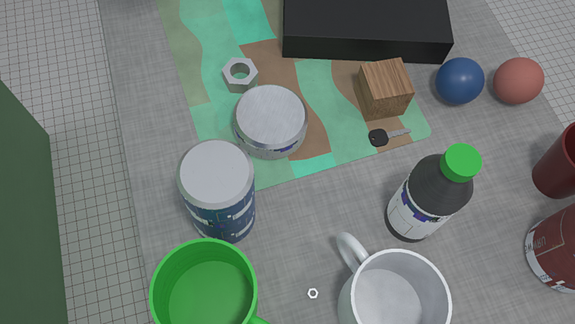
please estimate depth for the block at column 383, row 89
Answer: Relative to the camera, the block at column 383, row 89 sits at a depth of 20.5 in.
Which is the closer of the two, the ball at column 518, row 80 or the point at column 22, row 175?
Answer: Between the ball at column 518, row 80 and the point at column 22, row 175, the lens is nearest to the ball at column 518, row 80.
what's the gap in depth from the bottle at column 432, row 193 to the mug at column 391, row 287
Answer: Along the optical axis, the mug at column 391, row 287 is offset behind the bottle at column 432, row 193 by 3.0 in.
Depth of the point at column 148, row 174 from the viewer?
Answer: From the lens, the point at column 148, row 174 is about 20.3 in away.
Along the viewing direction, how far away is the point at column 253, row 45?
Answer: The camera sees the point at column 253, row 45 at a depth of 23.5 in.
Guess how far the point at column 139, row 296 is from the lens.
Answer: The estimated depth of the point at column 139, row 296 from the camera is 44.1 in.
